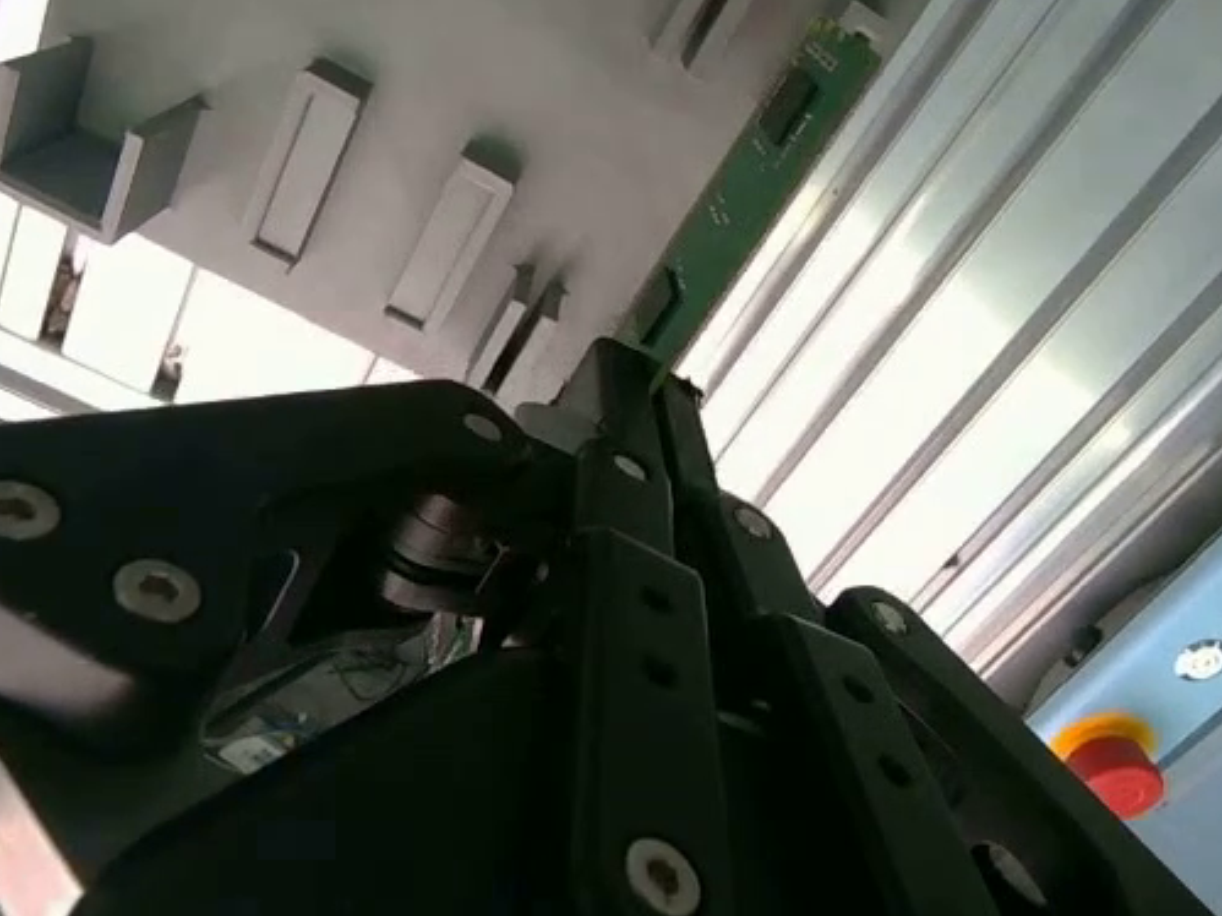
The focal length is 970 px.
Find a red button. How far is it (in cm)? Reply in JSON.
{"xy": [1117, 772], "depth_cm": 32.4}
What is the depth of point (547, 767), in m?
0.077
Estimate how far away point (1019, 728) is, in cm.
11.2
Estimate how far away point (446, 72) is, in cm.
26.7
